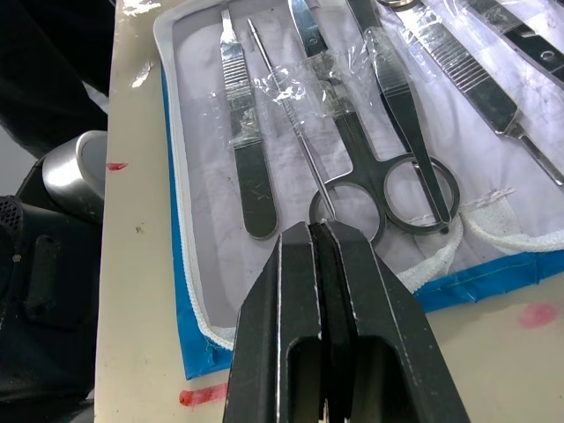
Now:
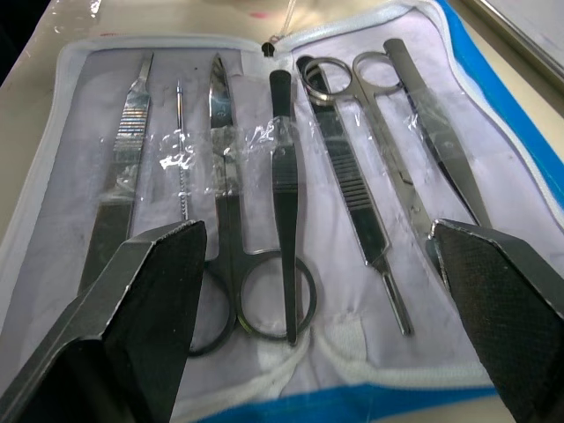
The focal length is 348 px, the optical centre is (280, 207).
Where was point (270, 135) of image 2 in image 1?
[367, 48]
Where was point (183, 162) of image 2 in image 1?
[294, 94]
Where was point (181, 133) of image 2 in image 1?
[282, 68]
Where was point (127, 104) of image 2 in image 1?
[223, 57]
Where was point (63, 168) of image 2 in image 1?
[190, 126]
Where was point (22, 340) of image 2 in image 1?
[215, 265]
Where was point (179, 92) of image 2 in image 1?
[266, 35]
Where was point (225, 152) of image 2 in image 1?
[329, 76]
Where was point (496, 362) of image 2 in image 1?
on the gripper
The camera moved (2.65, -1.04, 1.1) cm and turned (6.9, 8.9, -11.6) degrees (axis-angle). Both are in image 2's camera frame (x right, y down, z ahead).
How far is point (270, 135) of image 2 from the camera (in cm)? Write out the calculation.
Match in image 1: (367, 48)
Lens distortion: small
With the camera's turn undone = (367, 48) rotated by (-6.9, -8.9, 11.6) degrees = (333, 114)
Shift in x = 333 - 270 = 63 px
Pixels from centre = 333 - 280 = 53 px
Depth = (focal length * move right - pixels from centre * move ahead) / shift = (348 * 2.65 - 53 * 1.1) / 63 = (922.2 - 58.3) / 63 = 863.9 / 63 = 13.7 cm
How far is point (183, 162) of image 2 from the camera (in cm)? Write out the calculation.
Match in image 1: (294, 94)
Lens distortion: small
With the camera's turn undone = (294, 94) rotated by (-6.9, -8.9, 11.6) degrees = (258, 138)
Shift in x = 258 - 183 = 75 px
Pixels from centre = 258 - 280 = -22 px
Depth = (focal length * move right - pixels from centre * move ahead) / shift = (348 * 2.65 - (-22) * 1.1) / 75 = (922.2 - (-24.2)) / 75 = 946.4 / 75 = 12.6 cm
